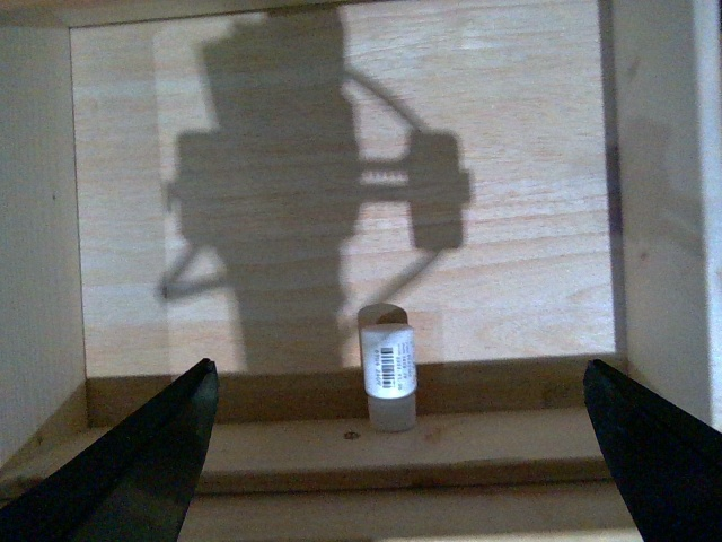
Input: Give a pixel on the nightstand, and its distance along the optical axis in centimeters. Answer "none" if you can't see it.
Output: none
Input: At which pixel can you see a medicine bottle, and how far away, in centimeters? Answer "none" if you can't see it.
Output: 389,378, 24.2 cm
